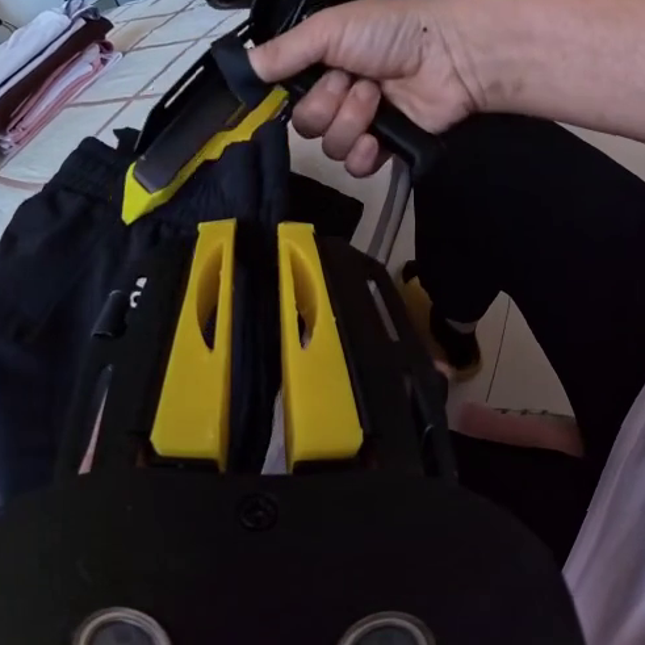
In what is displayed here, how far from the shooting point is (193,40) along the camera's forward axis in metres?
0.622

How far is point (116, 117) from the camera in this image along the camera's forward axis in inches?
20.35

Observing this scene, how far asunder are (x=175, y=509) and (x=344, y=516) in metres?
0.026

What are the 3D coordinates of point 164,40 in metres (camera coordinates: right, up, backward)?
(-0.368, 0.686, -0.662)

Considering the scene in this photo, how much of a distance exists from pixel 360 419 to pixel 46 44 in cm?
94.4

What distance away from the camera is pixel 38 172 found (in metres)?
0.485

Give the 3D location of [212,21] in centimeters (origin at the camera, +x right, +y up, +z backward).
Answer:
(-23.9, 71.6, -65.5)

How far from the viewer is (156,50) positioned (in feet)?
2.079

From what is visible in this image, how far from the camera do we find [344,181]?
422 mm

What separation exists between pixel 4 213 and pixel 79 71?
0.441 metres

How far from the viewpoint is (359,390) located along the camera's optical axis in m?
0.081

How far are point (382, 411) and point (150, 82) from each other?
2.504 ft

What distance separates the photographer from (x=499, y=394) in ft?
3.503

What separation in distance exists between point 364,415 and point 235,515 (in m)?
0.033

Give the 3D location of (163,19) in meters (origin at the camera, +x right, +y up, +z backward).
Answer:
(-0.432, 0.868, -0.746)

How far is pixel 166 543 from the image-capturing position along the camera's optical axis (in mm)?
49

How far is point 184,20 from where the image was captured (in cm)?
70.4

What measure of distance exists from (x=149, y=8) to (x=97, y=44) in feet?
1.489
